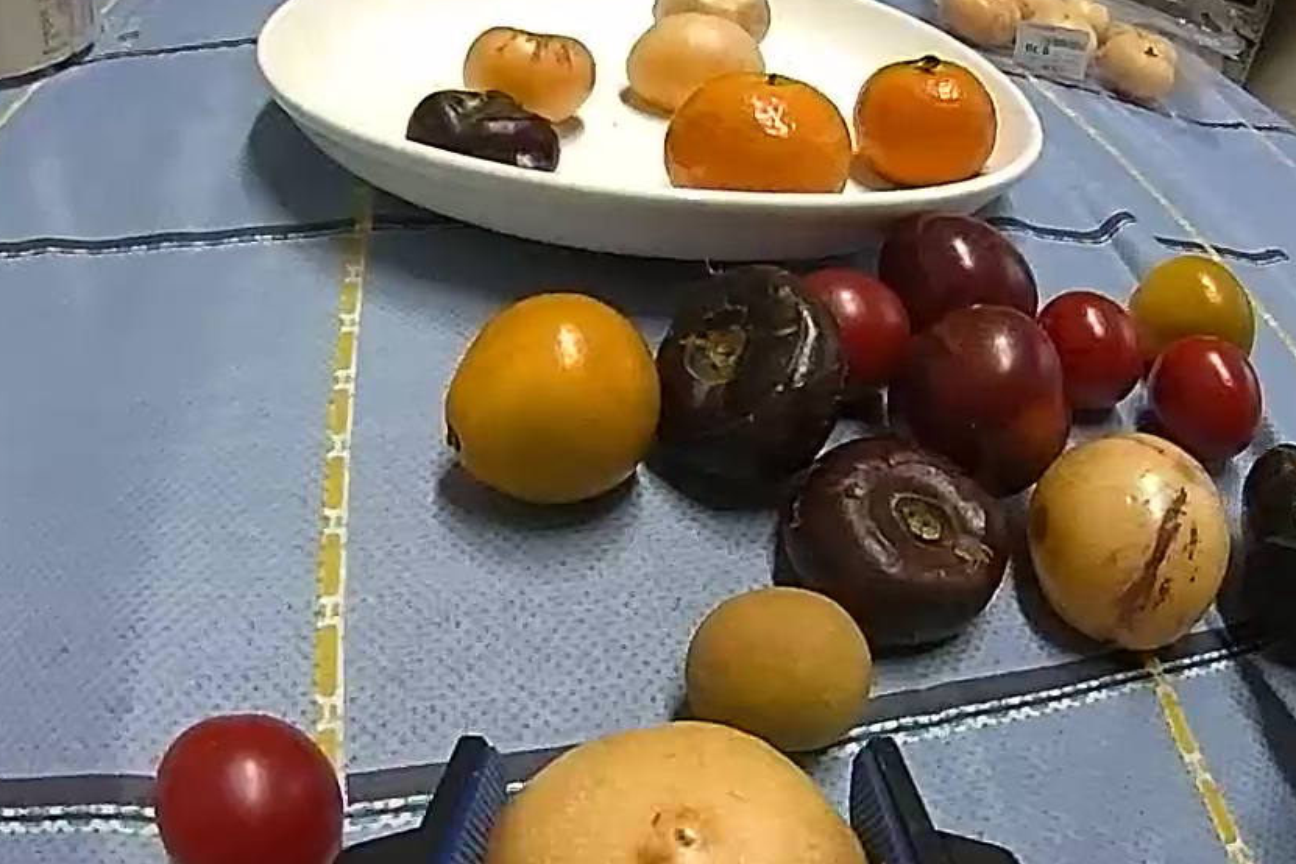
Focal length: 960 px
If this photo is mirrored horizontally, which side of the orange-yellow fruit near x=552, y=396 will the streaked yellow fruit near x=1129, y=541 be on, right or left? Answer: left
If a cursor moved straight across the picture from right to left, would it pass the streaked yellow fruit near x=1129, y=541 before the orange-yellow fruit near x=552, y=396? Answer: yes
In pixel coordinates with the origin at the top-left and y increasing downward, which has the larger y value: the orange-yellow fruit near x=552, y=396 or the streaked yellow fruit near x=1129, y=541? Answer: the streaked yellow fruit
